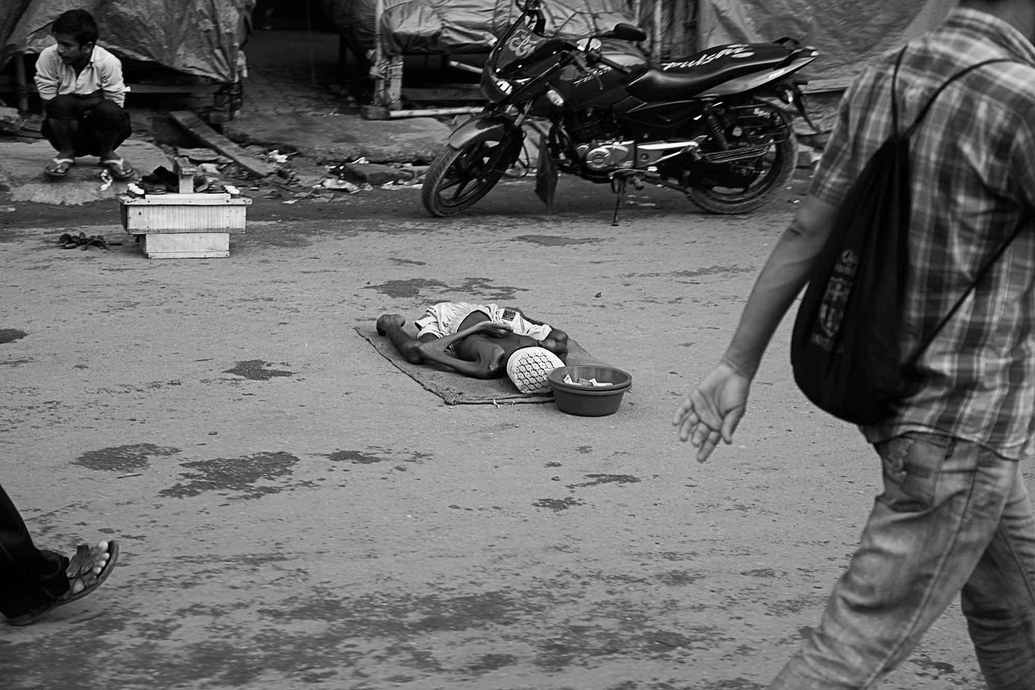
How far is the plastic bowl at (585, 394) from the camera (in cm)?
488.7
